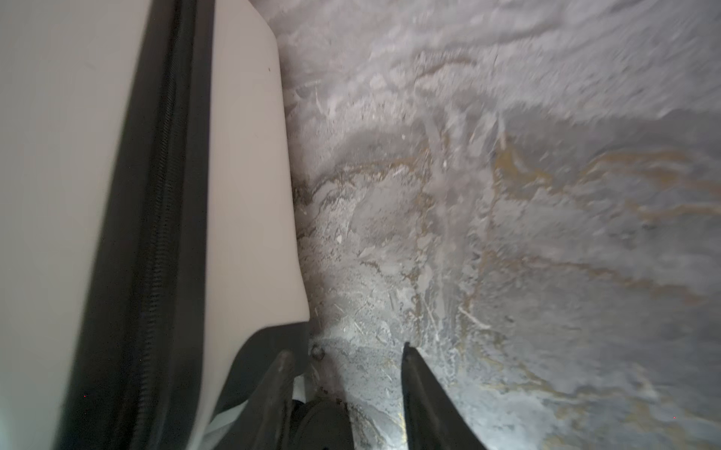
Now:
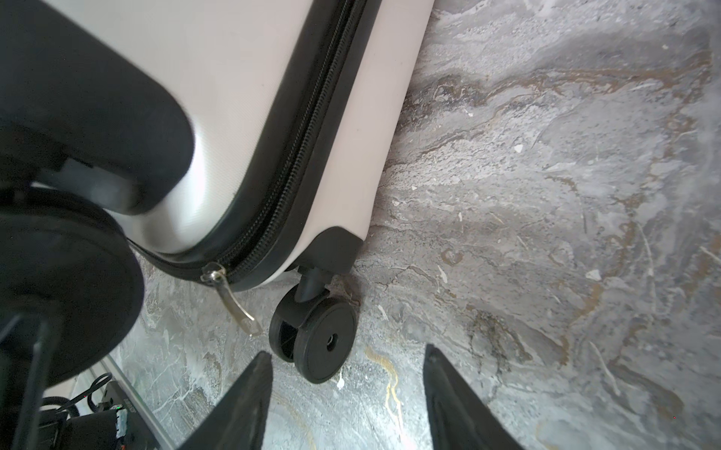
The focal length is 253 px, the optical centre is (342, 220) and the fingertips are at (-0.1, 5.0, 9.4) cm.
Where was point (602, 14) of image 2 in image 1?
[364, 112]
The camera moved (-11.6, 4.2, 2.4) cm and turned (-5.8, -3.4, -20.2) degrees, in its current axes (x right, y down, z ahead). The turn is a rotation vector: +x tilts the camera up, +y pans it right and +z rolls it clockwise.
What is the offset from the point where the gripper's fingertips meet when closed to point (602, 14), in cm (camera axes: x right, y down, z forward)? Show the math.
Match in image 1: (364, 112)
Lens distortion: small
Corrected for the turn = (364, 112) rotated by (5.8, 3.4, 20.2) degrees = (423, 97)
Parallax in x = 423 - 602 = -179 px
Pixels from centre = 423 - 342 = 81 px
Depth = (focal length * move right - pixels from centre * move ahead) / parallax = (253 * (-11.6) - 81 * 2.4) / (-179) = (-2934.8 - 194.4) / (-179) = -3129.2 / (-179) = 17.5 cm
Right of the camera ≈ 18.1 cm
Down from the camera ≈ -13.5 cm
From the fingertips = (right, down, depth) - fingertips = (18.1, -13.5, 17.5) - (-0.1, 5.0, 9.4) = (18.2, -18.5, 8.1) cm
If I closed now, would that point be between the fingertips? no
